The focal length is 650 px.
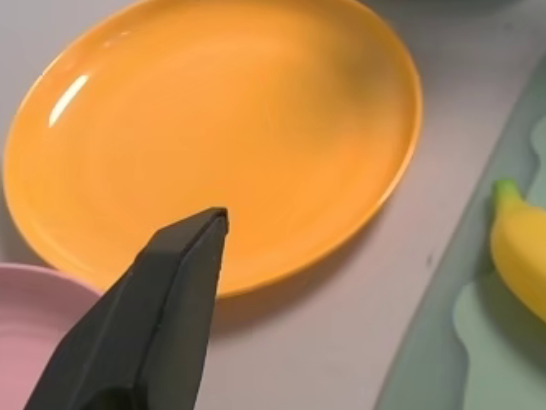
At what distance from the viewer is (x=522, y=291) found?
0.223 meters

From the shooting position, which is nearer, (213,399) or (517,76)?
(213,399)

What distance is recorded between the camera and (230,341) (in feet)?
0.850

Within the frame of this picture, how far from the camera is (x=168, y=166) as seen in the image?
0.316 m

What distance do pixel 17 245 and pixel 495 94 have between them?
0.774ft

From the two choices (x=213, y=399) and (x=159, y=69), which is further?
(x=159, y=69)

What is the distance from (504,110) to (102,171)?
0.636 ft

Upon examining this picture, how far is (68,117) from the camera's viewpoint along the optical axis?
33.7 cm

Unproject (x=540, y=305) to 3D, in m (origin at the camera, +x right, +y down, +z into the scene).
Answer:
(0.094, 0.036, 0.219)

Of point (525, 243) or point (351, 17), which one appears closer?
point (525, 243)

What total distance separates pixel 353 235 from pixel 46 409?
0.189 meters

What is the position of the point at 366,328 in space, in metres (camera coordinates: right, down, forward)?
(0.037, 0.048, 0.250)

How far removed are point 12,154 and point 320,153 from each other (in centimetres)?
14.2

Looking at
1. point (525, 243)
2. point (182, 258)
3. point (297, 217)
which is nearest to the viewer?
point (182, 258)

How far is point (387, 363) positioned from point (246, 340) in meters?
0.056

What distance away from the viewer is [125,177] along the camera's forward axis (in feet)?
1.032

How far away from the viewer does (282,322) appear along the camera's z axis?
0.259m

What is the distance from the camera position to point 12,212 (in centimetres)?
29.3

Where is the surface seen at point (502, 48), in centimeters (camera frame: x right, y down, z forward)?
(12.0, -8.2, 32.8)

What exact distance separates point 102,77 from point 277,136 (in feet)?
0.338

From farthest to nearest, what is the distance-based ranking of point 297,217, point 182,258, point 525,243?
1. point 297,217
2. point 525,243
3. point 182,258

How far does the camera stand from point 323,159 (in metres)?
0.301

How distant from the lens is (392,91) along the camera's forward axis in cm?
31.1
